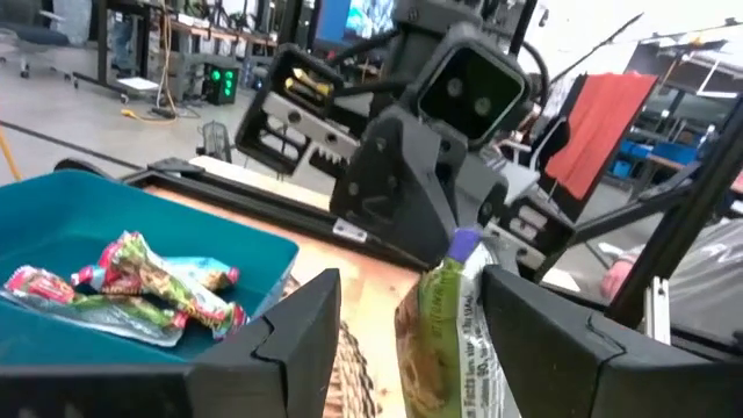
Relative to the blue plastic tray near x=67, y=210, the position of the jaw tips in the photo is lower.
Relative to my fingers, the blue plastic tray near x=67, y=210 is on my left.
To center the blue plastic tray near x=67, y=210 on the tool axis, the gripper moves 12.9 in left and 2.9 in down.
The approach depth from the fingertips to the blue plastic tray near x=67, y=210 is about 10.3 in.
